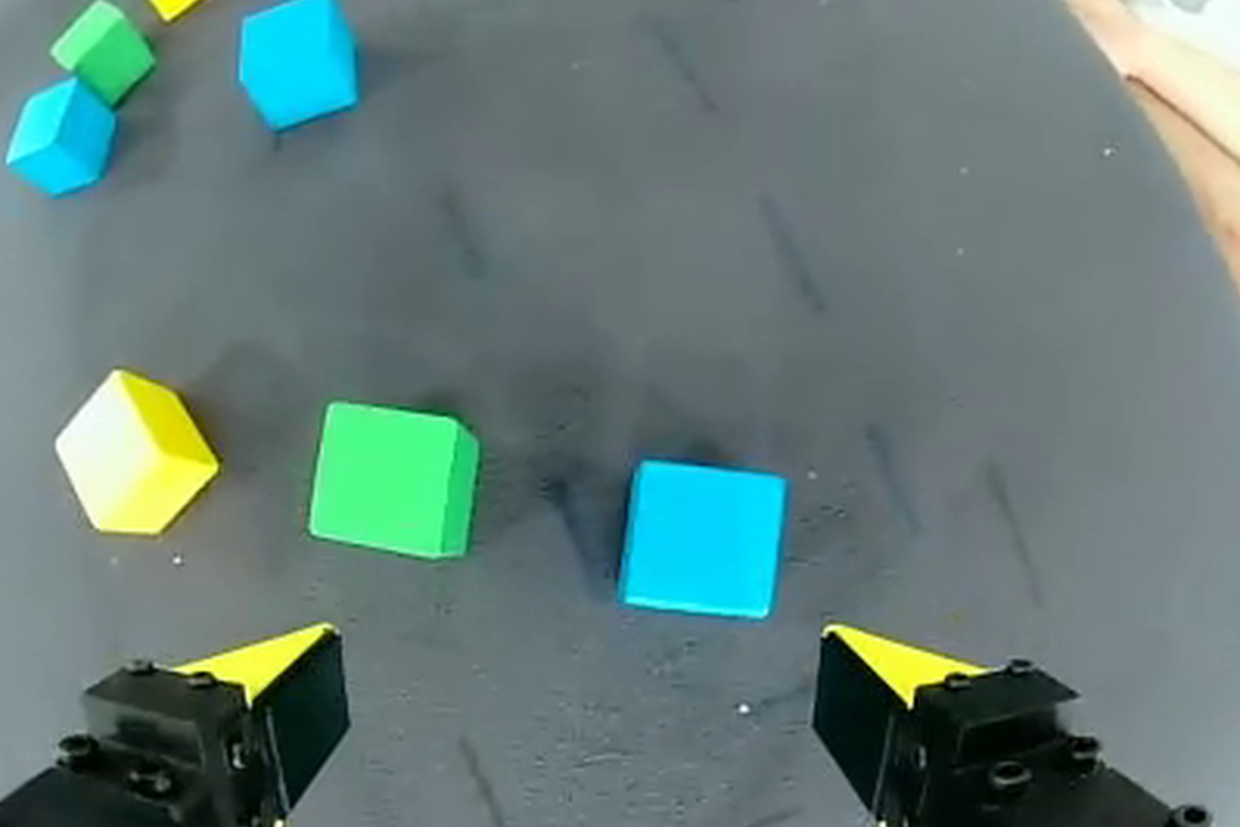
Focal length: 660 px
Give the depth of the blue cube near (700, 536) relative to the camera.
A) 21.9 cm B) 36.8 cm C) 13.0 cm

C

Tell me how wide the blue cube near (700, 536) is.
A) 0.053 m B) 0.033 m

B

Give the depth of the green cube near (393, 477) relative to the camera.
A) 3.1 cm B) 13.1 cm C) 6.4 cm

B

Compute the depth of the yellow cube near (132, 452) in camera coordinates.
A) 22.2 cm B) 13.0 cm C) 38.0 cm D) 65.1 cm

B

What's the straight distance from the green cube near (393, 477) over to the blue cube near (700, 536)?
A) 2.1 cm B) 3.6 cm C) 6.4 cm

C

